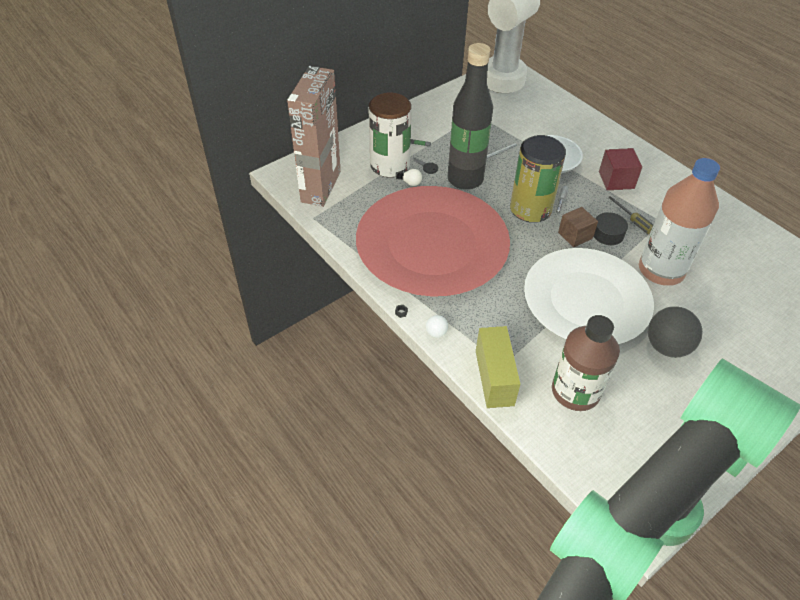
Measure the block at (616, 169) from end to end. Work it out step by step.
Physical size ≈ 6.6 cm
Edge pixels: (599, 170), (641, 168)
Apparent size = √((641 - 599)² + (170 - 168)²) = 42 px
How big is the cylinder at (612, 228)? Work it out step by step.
Physical size ≈ 4.4 cm
Edge pixels: (597, 226), (626, 231)
Apparent size = √((626 - 597)² + (231 - 226)²) = 29 px
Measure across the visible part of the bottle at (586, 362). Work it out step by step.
Physical size ≈ 6.0 cm
Edge pixels: (562, 352), (611, 373)
Apparent size = √((611 - 562)² + (373 - 352)²) = 53 px
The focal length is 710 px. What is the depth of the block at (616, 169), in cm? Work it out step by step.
Depth = focal length × physical size / apparent size = 710 × 6.6 / 42 = 111.6 cm
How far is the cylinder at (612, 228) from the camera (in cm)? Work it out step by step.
Depth = focal length × physical size / apparent size = 710 × 4.4 / 29 = 107.7 cm
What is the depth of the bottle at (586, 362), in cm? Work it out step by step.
Depth = focal length × physical size / apparent size = 710 × 6.0 / 53 = 80.4 cm
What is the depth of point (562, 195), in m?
1.120
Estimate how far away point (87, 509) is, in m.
1.446
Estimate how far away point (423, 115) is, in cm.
126.8
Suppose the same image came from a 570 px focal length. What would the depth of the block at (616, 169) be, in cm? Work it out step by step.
Depth = focal length × physical size / apparent size = 570 × 6.6 / 42 = 89.6 cm
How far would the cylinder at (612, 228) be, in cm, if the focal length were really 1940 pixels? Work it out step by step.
Depth = focal length × physical size / apparent size = 1940 × 4.4 / 29 = 294.3 cm
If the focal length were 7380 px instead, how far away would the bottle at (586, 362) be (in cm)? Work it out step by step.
Depth = focal length × physical size / apparent size = 7380 × 6.0 / 53 = 835.5 cm
